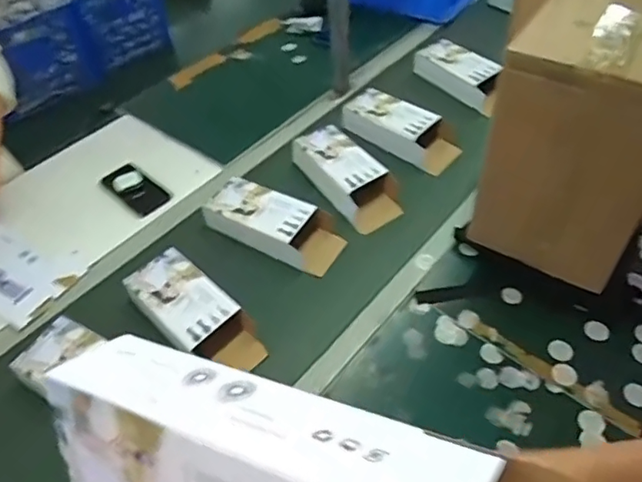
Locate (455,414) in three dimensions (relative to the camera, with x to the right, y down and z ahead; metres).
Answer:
(0.191, 0.246, 0.767)

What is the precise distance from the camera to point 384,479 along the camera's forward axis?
0.638 feet

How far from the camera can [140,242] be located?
0.984 metres

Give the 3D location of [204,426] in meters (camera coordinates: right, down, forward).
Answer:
(-0.049, 0.078, 0.230)

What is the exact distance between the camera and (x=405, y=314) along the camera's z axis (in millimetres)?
865

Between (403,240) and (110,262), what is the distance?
1.726 ft

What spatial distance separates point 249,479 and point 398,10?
4.585ft

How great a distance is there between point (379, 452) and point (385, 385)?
61.2 centimetres

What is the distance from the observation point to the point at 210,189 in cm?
103.9

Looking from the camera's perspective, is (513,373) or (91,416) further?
(513,373)

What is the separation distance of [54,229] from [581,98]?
91.0 cm

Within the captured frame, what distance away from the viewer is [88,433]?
27.3 centimetres

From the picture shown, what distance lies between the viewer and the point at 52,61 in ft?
7.907

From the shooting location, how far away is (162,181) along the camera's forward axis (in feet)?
3.637

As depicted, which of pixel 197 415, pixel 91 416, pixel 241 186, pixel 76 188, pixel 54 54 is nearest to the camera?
pixel 197 415

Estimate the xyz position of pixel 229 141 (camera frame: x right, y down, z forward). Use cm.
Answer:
(-24.0, -26.2, 144.1)

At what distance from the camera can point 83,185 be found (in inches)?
43.29

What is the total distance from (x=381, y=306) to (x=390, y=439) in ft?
2.175

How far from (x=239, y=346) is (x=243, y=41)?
0.959m

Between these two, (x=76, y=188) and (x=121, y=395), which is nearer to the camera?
(x=121, y=395)

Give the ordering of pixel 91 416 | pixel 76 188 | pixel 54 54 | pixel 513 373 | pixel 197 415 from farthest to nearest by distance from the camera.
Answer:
pixel 54 54, pixel 76 188, pixel 513 373, pixel 91 416, pixel 197 415

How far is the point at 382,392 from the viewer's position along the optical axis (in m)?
0.796

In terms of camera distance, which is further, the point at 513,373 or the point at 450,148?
the point at 450,148
